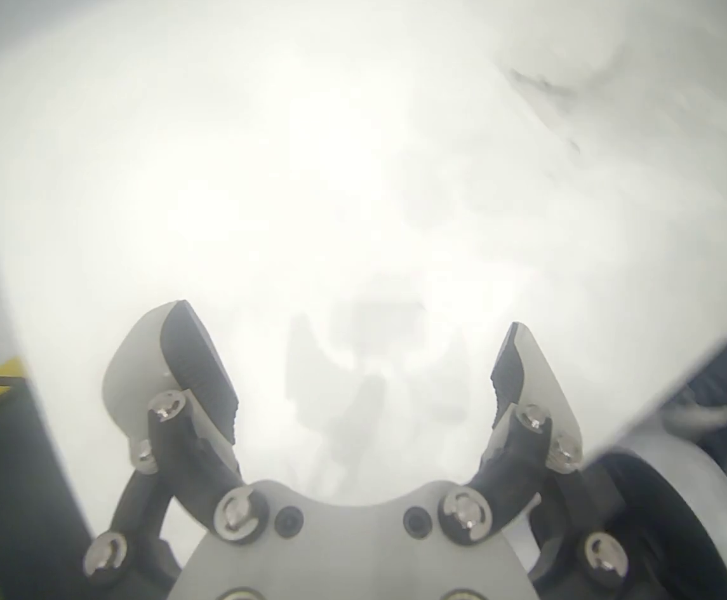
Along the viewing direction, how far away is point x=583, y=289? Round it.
0.24 m

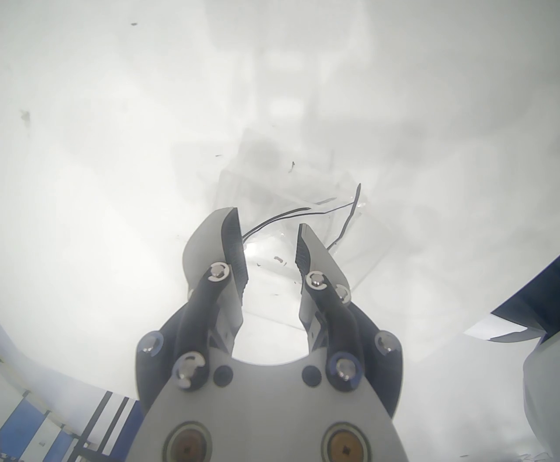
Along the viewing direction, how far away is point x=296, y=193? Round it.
0.14 m

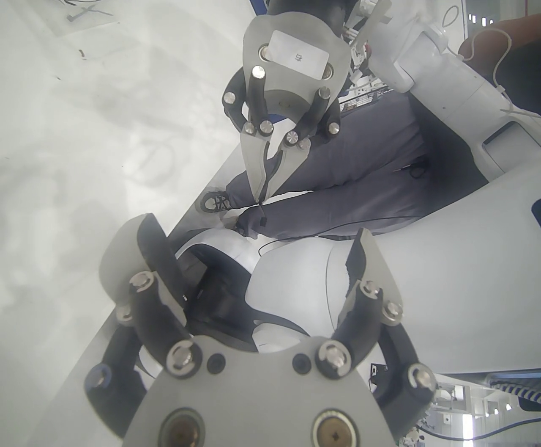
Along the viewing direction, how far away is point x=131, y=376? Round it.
0.07 m

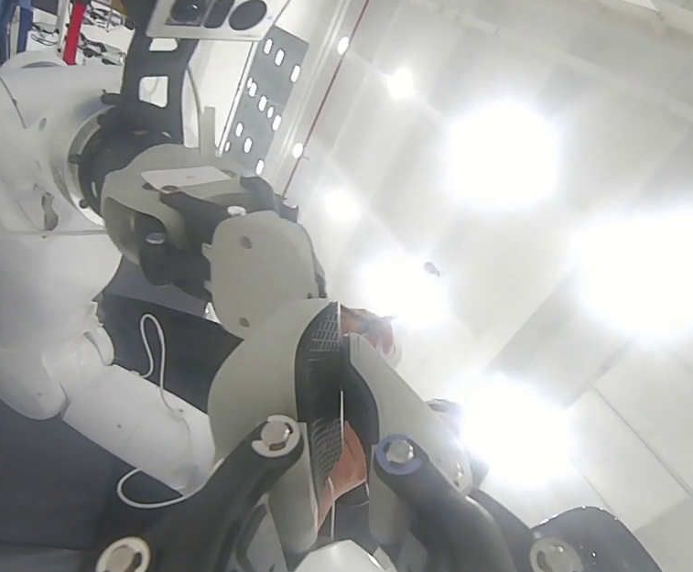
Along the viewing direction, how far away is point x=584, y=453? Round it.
5.04 m

